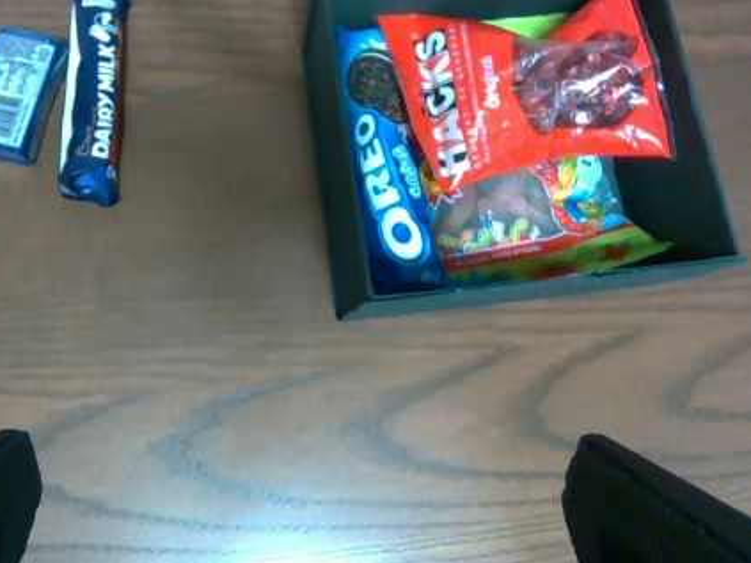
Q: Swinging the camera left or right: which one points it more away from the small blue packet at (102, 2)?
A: right
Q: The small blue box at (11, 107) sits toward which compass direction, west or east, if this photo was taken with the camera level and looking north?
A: west
